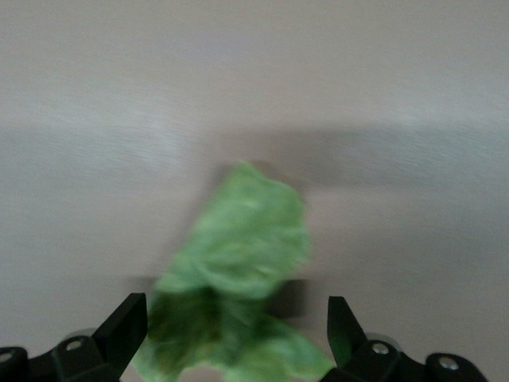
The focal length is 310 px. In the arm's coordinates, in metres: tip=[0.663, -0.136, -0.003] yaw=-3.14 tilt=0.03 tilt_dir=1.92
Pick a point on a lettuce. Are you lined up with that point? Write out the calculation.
Lettuce: pixel (239, 263)
Spot straight below the gripper: (237, 311)
Gap right in the image ≈ 0.003 m
Gap up in the image ≈ 0.033 m
Image right, in the arm's axes = (cos(yaw), sin(yaw)) = (cos(-3.14), sin(-3.14)) = (-1.000, -0.002)
Image up, in the arm's axes = (-sin(yaw), cos(yaw)) = (0.002, -1.000)
Move = gap right × image right + gap up × image up = 0.003 × (-1.000, -0.002) + 0.033 × (0.002, -1.000) = (-0.003, -0.033) m
New position = tip + move = (0.663, -0.136) + (-0.003, -0.033) = (0.660, -0.169) m
Distance to move = √((-0.003)² + (-0.033)²) = 0.033 m
Lined up (within 0.02 m)? 0.033 ≥ 0.02, so no
